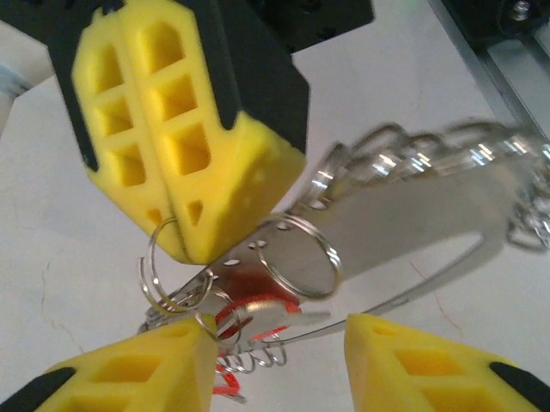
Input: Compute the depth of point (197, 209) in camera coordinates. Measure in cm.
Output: 8.1 centimetres
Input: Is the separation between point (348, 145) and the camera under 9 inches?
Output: no
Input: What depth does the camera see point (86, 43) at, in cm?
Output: 8.3 centimetres
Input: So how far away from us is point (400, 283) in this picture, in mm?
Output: 224 millimetres
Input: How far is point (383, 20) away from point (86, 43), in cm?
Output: 32.0 centimetres
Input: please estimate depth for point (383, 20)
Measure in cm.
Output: 32.6 centimetres
